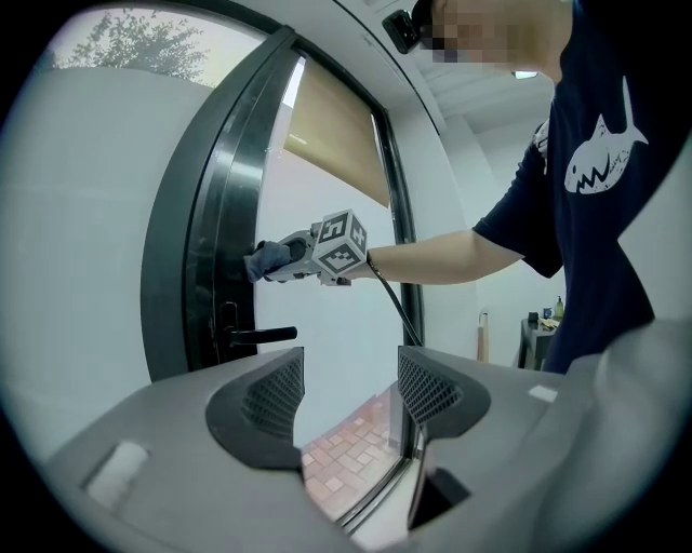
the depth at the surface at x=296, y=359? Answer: 8.3 cm
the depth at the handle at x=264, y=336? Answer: 25.1 cm
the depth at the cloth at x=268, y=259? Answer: 26.6 cm
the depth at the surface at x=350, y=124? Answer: 61.5 cm
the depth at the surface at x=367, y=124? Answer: 73.2 cm
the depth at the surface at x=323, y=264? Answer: 24.4 cm
